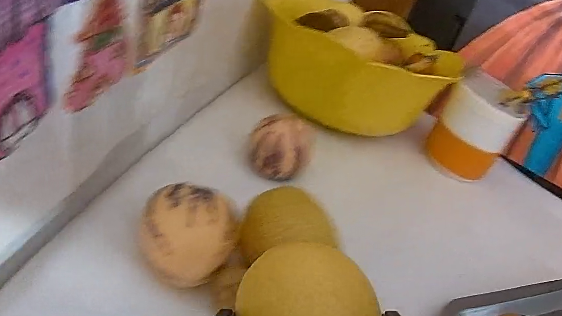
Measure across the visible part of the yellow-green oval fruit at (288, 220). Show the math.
Actual size ≈ 4.9 cm
Opposite edges: (237, 229), (327, 214)
Size in the image = √((327 − 237)² + (229 − 214)²) = 91 px
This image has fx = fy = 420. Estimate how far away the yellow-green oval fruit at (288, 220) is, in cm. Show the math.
Distance from the camera = focal length × actual size / size in the image = 420 × 4.9 / 91 = 22.6 cm
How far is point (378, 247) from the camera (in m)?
0.305
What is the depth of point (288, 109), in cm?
40.9
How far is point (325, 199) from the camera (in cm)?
32.6
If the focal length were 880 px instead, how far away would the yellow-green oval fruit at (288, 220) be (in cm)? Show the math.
Distance from the camera = focal length × actual size / size in the image = 880 × 4.9 / 91 = 47.4 cm
